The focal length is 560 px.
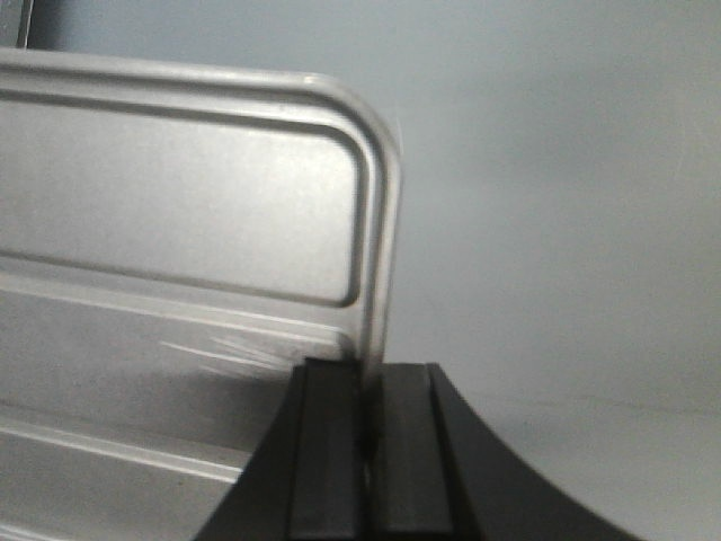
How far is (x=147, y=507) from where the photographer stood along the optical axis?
12.5 cm

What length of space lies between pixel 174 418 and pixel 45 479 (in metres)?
0.04

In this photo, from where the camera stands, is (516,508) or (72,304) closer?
(516,508)

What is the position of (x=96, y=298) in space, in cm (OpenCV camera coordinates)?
(-5.4, 0.9, 11.6)

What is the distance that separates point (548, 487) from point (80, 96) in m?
0.11

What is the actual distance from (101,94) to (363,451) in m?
0.09

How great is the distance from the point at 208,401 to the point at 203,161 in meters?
0.05

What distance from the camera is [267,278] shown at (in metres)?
0.12

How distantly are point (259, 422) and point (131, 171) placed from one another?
0.06 m

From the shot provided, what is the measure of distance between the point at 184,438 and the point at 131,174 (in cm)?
5.7

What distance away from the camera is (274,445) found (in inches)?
3.27

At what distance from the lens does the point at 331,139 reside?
0.11 metres

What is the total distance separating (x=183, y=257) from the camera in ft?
0.36

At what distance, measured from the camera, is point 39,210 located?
11.5cm

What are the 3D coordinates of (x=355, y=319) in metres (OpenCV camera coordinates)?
(-0.001, 0.014, 0.115)

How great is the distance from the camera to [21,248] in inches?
4.73

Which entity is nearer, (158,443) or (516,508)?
(516,508)

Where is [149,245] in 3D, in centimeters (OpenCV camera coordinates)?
(-4.2, -0.1, 11.1)

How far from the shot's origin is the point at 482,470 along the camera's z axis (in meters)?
0.08

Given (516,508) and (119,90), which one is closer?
(516,508)

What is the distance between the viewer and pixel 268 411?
0.386 ft
